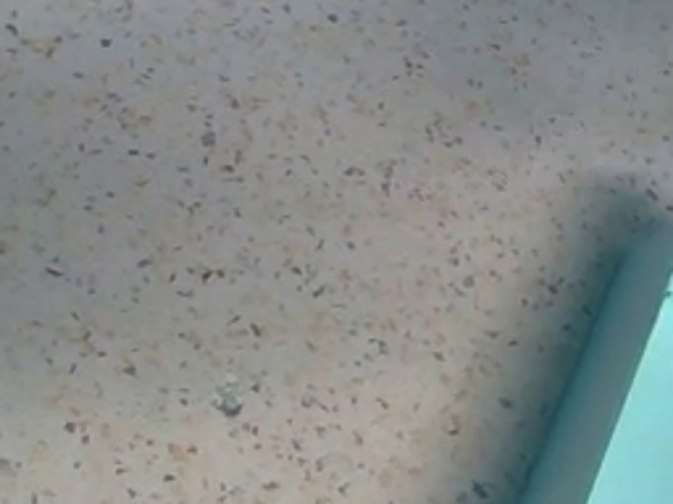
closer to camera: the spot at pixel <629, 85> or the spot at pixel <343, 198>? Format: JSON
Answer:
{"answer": "spot at pixel <343, 198>"}
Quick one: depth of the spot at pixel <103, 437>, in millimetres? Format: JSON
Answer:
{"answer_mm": 242}
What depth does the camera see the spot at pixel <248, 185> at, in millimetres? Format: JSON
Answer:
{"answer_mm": 281}
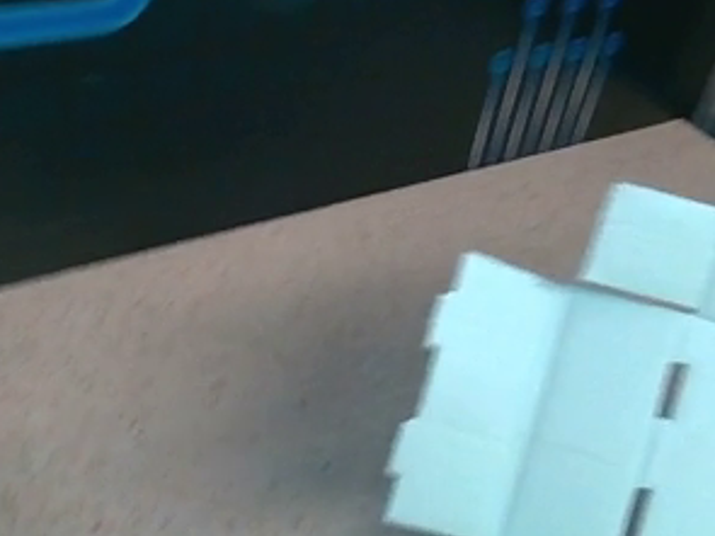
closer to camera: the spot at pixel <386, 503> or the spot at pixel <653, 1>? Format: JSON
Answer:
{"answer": "spot at pixel <386, 503>"}
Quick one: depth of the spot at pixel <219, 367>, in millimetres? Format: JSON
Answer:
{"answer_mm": 493}
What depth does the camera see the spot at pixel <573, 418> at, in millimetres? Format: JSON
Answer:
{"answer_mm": 332}
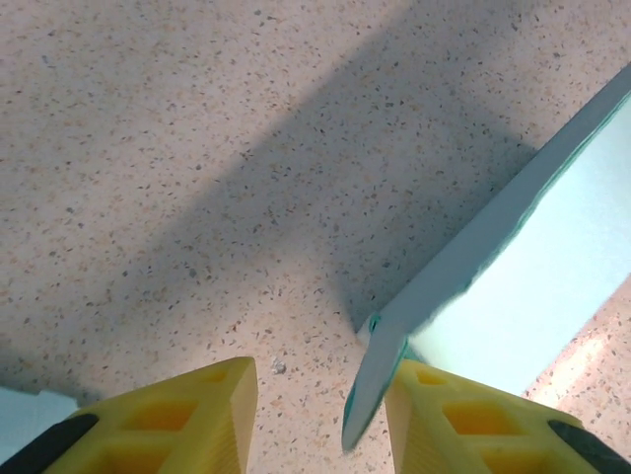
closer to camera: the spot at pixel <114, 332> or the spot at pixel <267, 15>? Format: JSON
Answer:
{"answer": "spot at pixel <114, 332>"}
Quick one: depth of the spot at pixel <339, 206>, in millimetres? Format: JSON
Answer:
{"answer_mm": 224}
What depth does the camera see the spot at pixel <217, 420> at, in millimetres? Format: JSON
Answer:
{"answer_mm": 64}
